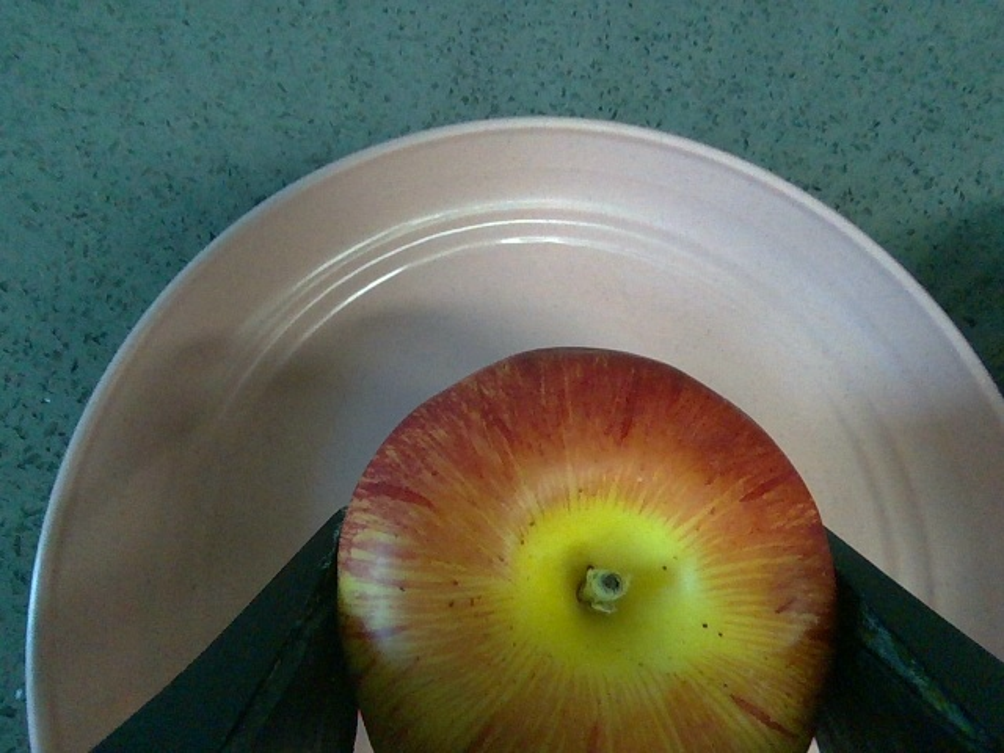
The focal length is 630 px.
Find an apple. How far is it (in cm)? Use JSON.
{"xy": [584, 556], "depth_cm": 7.4}
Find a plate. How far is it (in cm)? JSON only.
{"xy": [269, 408], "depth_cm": 14.7}
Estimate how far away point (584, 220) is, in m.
0.163
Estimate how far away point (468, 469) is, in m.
0.075
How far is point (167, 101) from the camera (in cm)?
19.0
